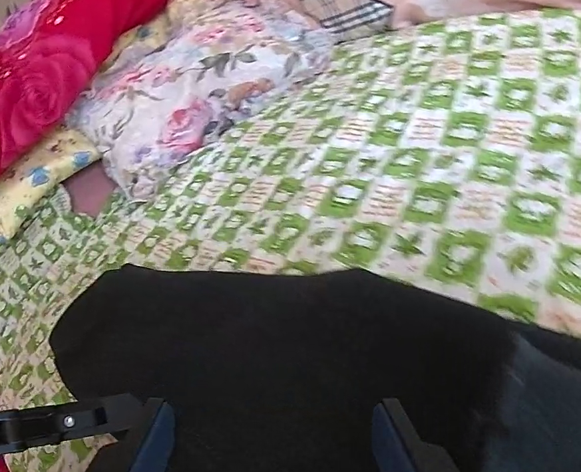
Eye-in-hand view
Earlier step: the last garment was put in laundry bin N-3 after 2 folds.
Prompt: So how far away from us is the floral pillow located at column 195, row 90 in this picture?
Response: Approximately 23.6 inches.

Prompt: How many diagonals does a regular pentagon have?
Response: Five

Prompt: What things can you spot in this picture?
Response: Black cloth, checked bedsheet, floral fabrics, plaid fabric, gripper parts

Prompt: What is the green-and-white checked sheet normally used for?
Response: It is normally used to cover a bed's mattress.

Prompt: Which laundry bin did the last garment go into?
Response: Bin N-3

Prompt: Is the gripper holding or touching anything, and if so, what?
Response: Apparently the black cloth

